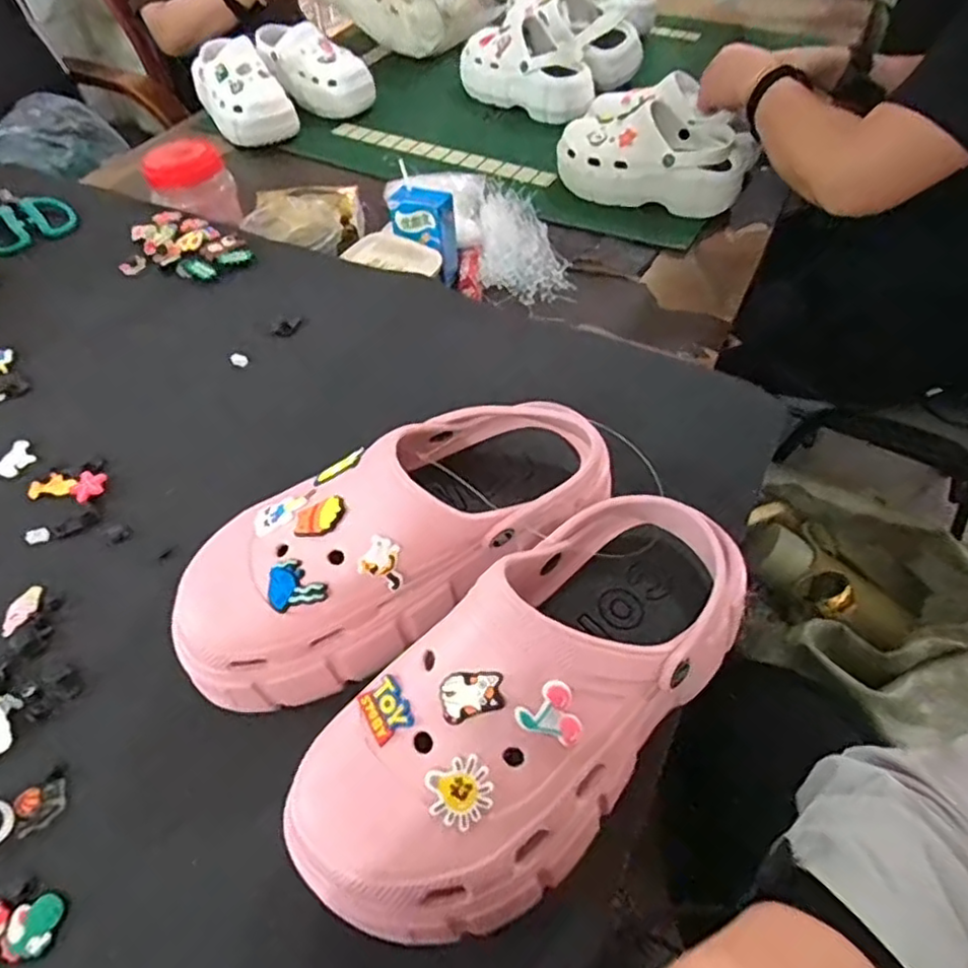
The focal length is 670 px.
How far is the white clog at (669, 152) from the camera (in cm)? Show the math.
Edges: (560, 136), (752, 167)
Actual size ≈ 26.3 cm
Size in pixels = √((752 − 560)² + (167 − 136)²) = 194 px
Depth = focal length × actual size / size in pixels = 670 × 26.3 / 194 = 90.8 cm
